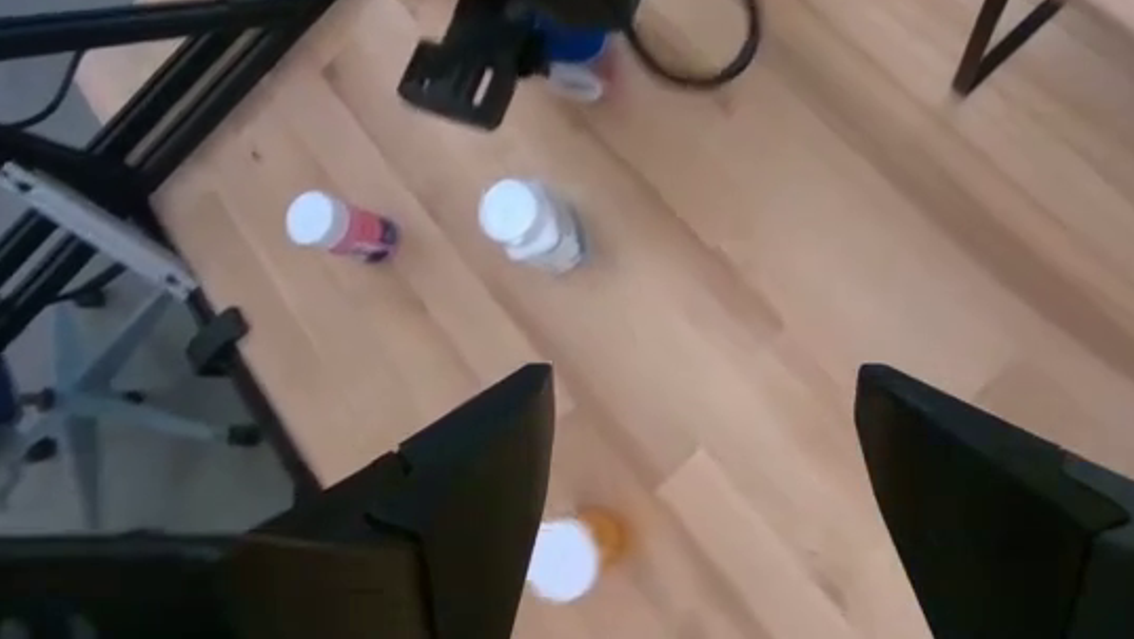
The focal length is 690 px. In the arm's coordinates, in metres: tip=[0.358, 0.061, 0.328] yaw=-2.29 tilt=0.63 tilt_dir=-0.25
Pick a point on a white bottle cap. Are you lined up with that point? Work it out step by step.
White bottle cap: pixel (319, 216)
Spot straight below the gripper: (834, 403)
Gap right in the image ≈ -0.328 m
Gap up in the image ≈ 0.122 m
Image right, in the arm's axes = (cos(yaw), sin(yaw)) = (cos(-2.29), sin(-2.29)) = (-0.659, -0.752)
Image up, in the arm's axes = (-sin(yaw), cos(yaw)) = (0.752, -0.659)
Move = gap right × image right + gap up × image up = -0.328 × (-0.659, -0.752) + 0.122 × (0.752, -0.659) = (0.308, 0.166) m
Target = tip + move = (0.358, 0.061) + (0.308, 0.166) = (0.666, 0.227) m
Length of the move = √(0.308² + 0.166²) = 0.350 m
Lined up (within 0.02 m)? 0.350 ≥ 0.02, so no
